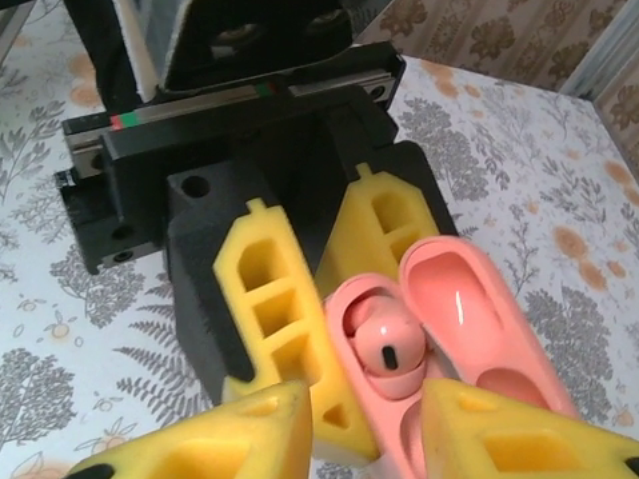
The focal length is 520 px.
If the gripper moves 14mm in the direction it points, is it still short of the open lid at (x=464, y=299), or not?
Yes

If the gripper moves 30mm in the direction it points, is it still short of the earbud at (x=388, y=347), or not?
No

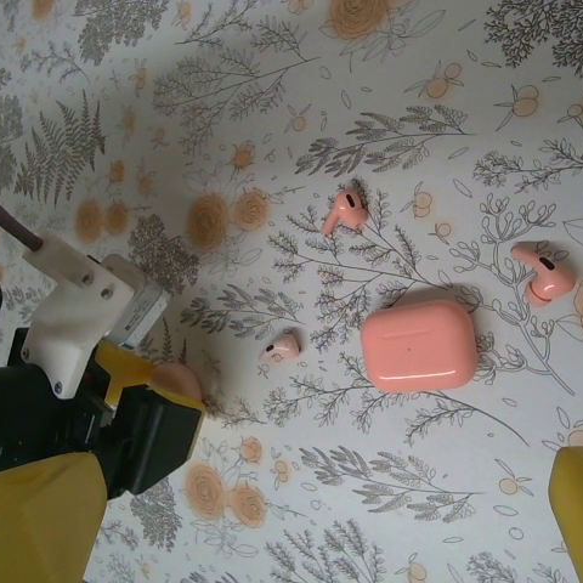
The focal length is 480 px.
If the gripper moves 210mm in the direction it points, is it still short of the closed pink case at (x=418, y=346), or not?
No

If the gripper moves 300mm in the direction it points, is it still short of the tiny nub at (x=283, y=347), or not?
No

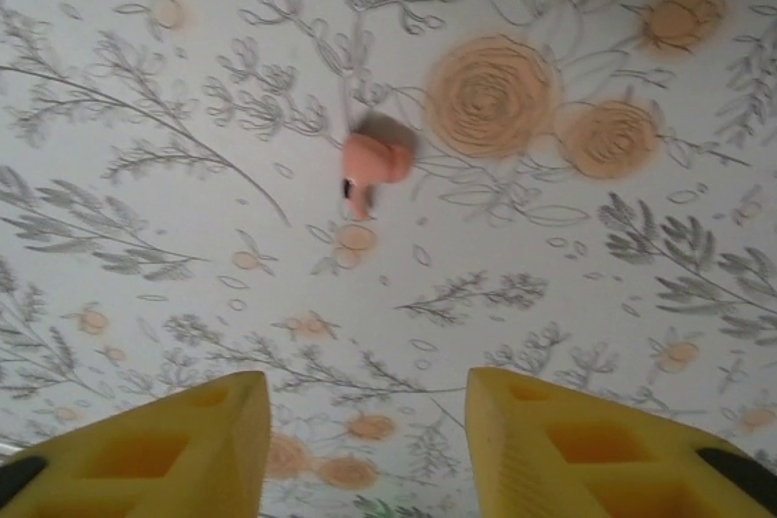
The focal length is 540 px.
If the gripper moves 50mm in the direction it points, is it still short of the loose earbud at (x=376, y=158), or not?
Yes

